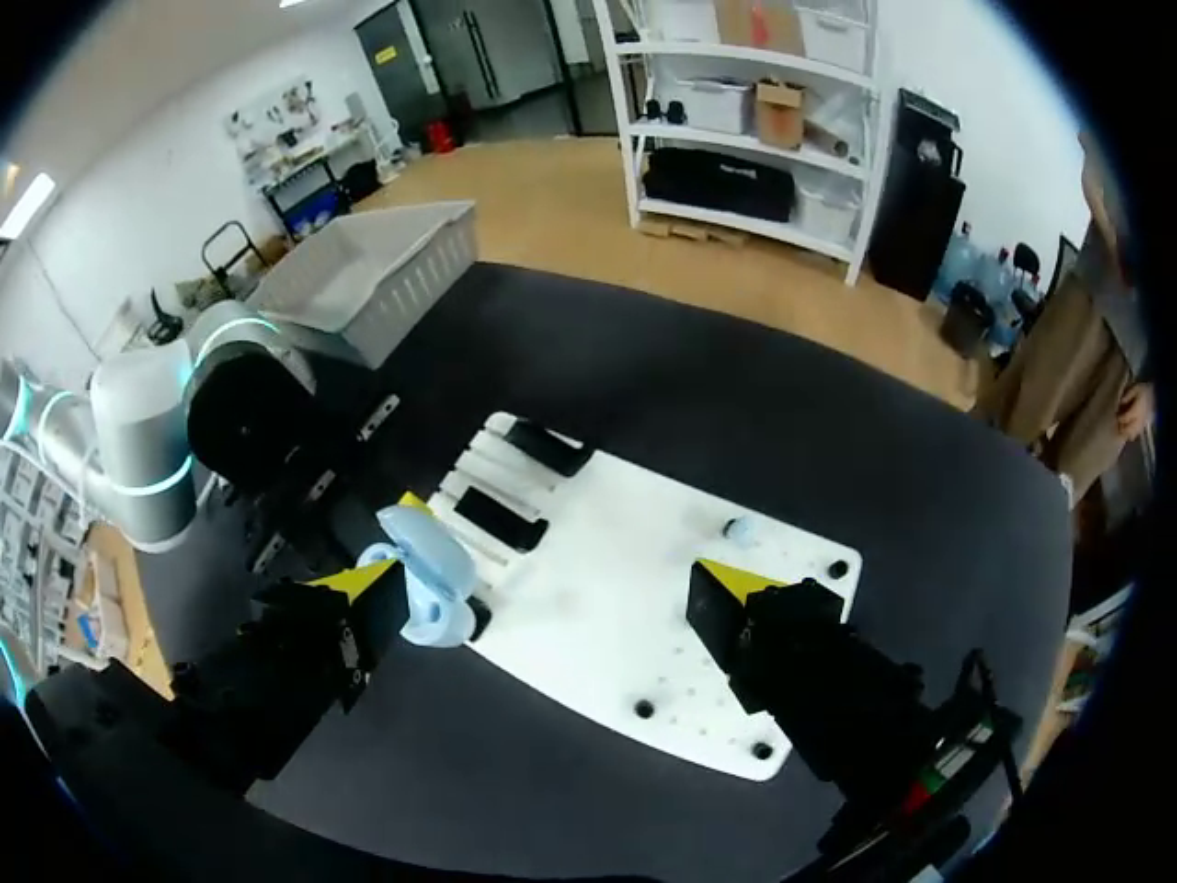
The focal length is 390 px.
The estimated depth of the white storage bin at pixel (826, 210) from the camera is 48.2 inches.
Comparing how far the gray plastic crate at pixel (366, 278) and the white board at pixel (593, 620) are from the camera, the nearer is the white board.
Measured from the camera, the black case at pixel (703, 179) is 58.3 inches away.
